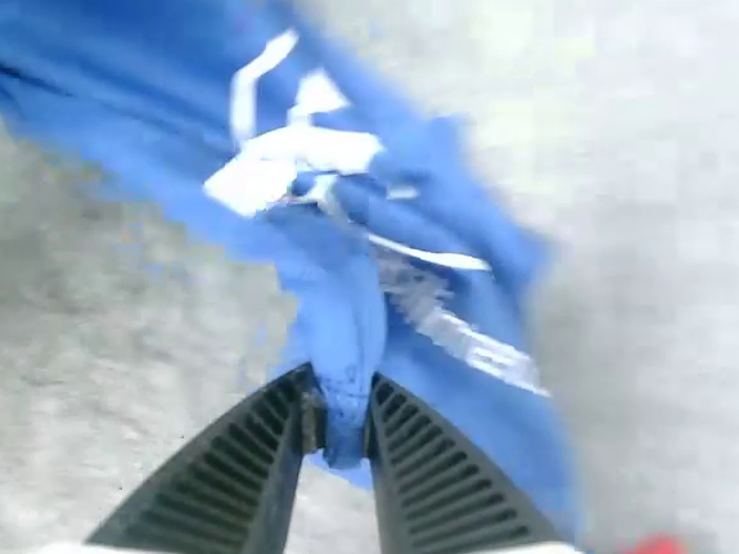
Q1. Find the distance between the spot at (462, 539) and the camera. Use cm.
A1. Approx. 8.2 cm.

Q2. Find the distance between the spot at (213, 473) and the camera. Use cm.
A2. Approx. 9.4 cm.

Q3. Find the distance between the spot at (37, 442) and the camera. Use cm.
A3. Approx. 24.2 cm.

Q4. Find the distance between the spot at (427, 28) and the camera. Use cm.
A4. Approx. 26.4 cm.

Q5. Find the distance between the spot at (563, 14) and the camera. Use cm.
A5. Approx. 27.6 cm.

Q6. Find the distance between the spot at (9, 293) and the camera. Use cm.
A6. Approx. 23.8 cm.

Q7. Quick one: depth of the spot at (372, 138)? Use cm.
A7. Approx. 24.1 cm.

